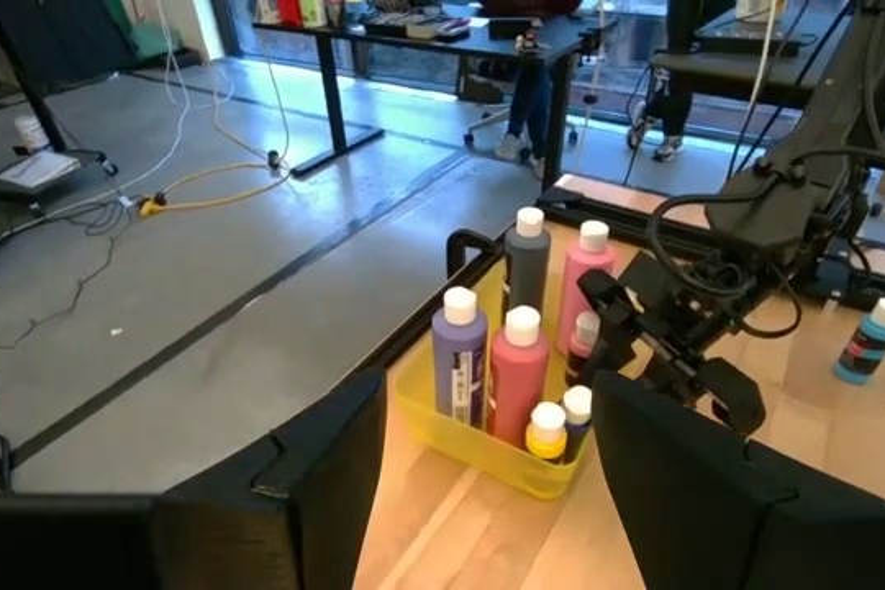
Operator: The yellow tray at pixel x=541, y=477: left or right of the hand?
1: right
2: left
Robot: 1
Operator: Checking alignment with the pink bottle at pixel x=520, y=343: does the arm go left or right?
1: right
2: left
Robot: 1
Operator: To point my fingers straight at the yellow tray, up or down in my image?
1: down
2: up
Robot: 1
Operator: Approach-axis distance from fingertips to the tall purple bottle at pixel x=458, y=325, please.
1: 32.6 centimeters
2: 71.6 centimeters
3: 22.0 centimeters
4: 48.3 centimeters
Robot: 1
Operator: Along the approach vector, what's the offset from the TCP to the yellow tray?
1: 55.7 centimeters
2: 27.9 centimeters
Robot: 2
Operator: gripper pushed 60 centimeters where it points... still short of the pink bottle at pixel x=520, y=343?
1: Yes
2: No
Robot: 2
